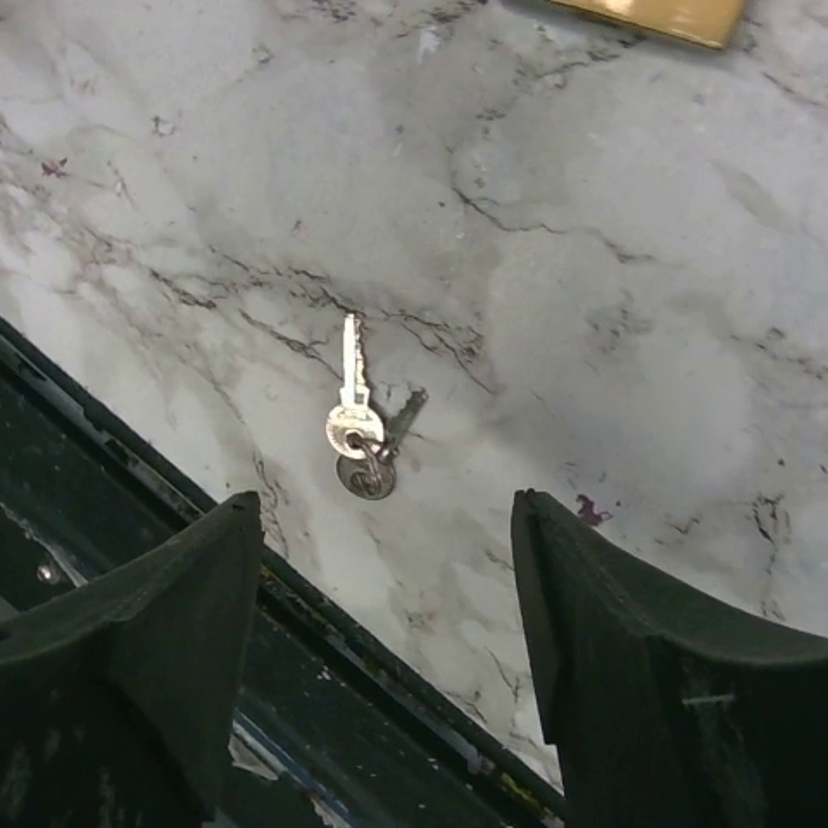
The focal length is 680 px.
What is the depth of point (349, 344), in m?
0.208
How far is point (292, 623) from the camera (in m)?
0.262
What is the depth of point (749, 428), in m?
0.165
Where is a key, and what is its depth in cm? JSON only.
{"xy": [352, 426], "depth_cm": 21.6}
